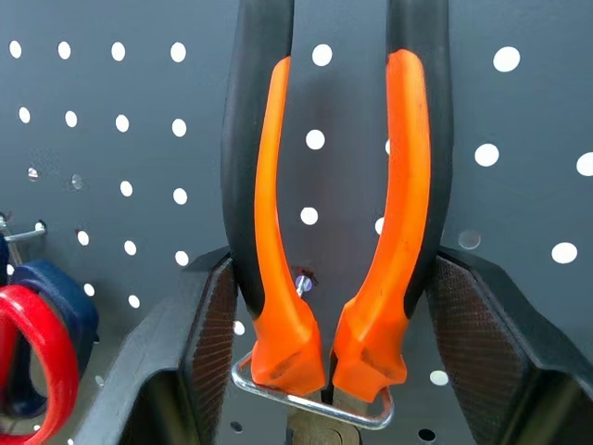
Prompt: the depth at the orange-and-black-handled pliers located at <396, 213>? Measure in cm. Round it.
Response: Roughly 8 cm

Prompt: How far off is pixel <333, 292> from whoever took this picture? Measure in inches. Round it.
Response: Roughly 5 in

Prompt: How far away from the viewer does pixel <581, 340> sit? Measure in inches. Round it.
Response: Roughly 4 in

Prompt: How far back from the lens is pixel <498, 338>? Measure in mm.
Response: Roughly 65 mm

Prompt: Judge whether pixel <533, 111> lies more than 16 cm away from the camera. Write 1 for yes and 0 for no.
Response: 0

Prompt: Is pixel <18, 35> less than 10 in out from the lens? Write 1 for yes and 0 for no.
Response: 1

